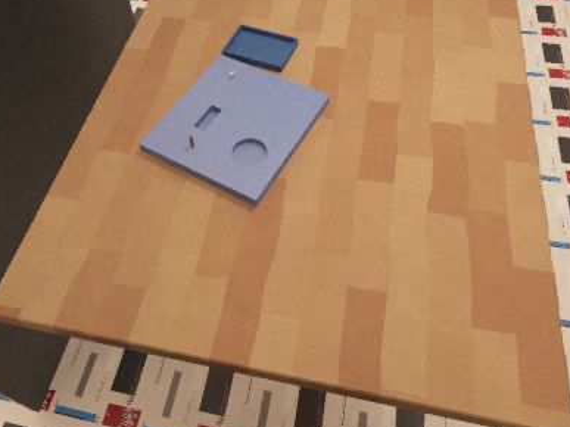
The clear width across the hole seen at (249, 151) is 0.05 m.
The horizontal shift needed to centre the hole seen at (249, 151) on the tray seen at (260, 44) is 0.21 m.
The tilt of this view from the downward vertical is 31 deg.
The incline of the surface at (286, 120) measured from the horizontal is 0 deg.
